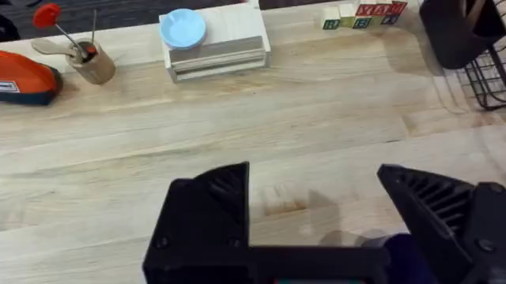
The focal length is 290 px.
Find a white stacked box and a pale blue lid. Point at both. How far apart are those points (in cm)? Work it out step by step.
White stacked box: pixel (215, 48), depth: about 51.4 cm
Pale blue lid: pixel (182, 29), depth: about 49.9 cm
Offset across the image: about 6.3 cm
Depth offset = 51.4 - 49.9 = 1.5 cm
Distance = sqrt(offset across the image^2 + depth offset^2) = sqrt(6.3^2 + 1.5^2) = 6.5 cm
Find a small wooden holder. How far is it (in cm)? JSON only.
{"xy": [91, 64], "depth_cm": 49.0}
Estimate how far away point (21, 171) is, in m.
0.49
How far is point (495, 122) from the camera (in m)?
0.53
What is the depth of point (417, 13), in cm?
59.8
